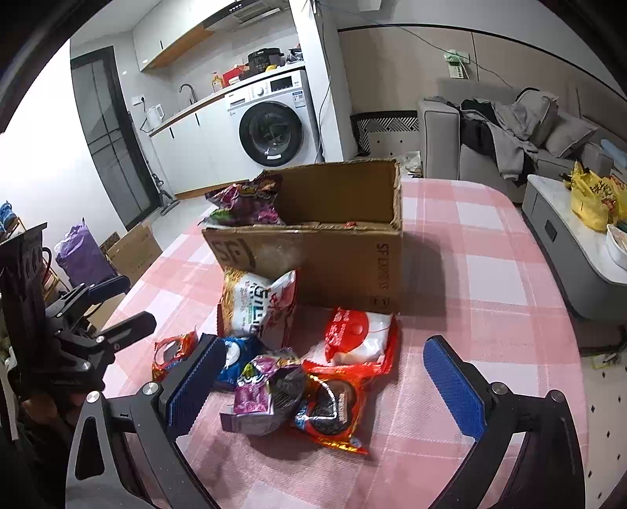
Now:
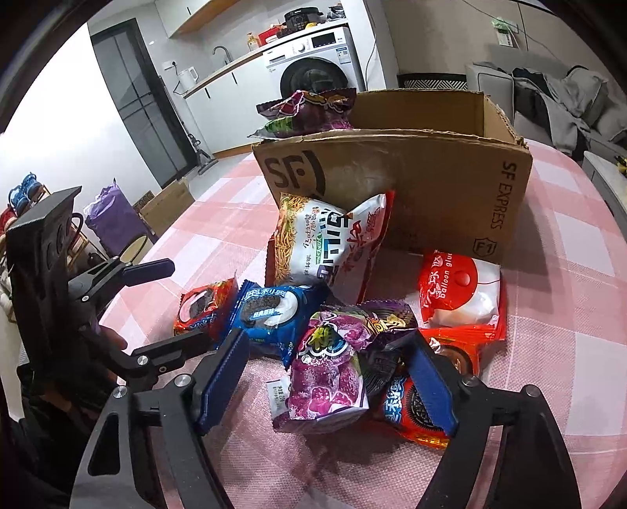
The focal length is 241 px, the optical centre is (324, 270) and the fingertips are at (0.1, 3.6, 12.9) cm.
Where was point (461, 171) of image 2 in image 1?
[346, 252]
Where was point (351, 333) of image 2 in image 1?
[264, 367]
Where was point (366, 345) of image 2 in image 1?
[271, 375]
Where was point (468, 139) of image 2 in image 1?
[348, 231]
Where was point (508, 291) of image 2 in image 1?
[403, 333]
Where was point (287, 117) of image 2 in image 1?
[226, 209]
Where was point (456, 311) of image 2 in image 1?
[349, 354]
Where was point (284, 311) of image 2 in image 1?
[231, 356]
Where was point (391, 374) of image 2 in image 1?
[299, 397]
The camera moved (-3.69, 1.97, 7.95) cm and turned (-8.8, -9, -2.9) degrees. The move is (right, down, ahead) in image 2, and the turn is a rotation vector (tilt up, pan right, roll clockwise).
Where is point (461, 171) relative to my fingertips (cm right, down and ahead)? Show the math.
Same point in image 1: (346, 252)
Lens distortion: too large to triangulate
Depth by eye ≈ 13.7 cm
Right of the camera ≈ 9.4 cm
Down from the camera ≈ -6.9 cm
Offset = (right, down, depth) − fingertips = (9.4, -6.9, 13.7) − (0.1, 3.6, 12.9) = (9.3, -10.5, 0.8) cm
If I closed now, would that point be between the fingertips? no
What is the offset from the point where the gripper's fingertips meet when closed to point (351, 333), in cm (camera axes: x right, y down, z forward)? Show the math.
Same point in image 1: (264, 367)
Lens distortion: too large to triangulate
Depth by eye ≈ 11.8 cm
Right of the camera = (x − centre x) × depth / focal length = (351 − 324) × 11.8 / 241 = 1.3 cm
Down from the camera = (y − centre y) × depth / focal length = (333 − 270) × 11.8 / 241 = 3.1 cm
Offset = (right, down, depth) − fingertips = (1.3, 3.1, 11.8) − (0.1, 3.6, 12.9) = (1.2, -0.5, -1.1) cm
If I closed now, would that point be between the fingertips? yes
